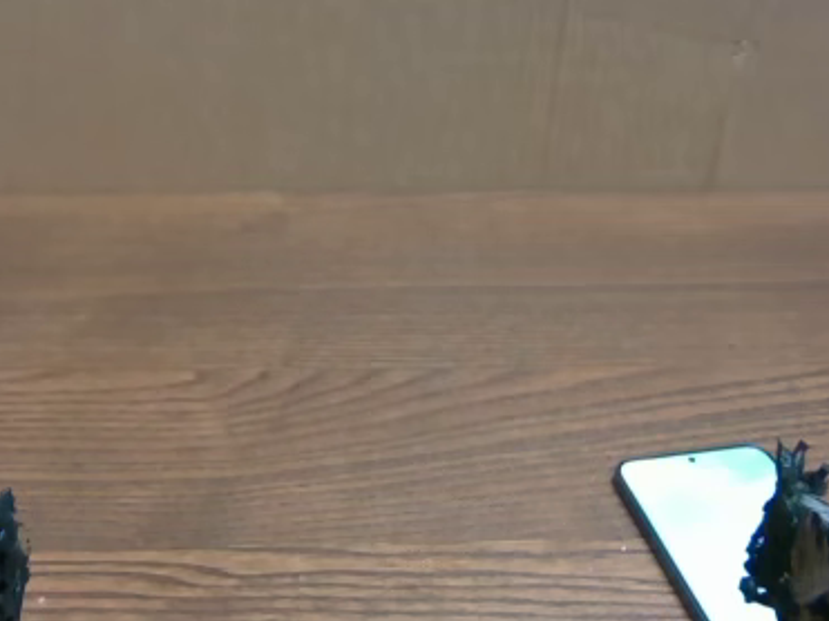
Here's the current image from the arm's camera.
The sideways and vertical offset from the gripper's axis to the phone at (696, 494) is 14.0 centimeters to the right and 14.8 centimeters down.
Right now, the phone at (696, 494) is 26.6 centimeters from the gripper tips.
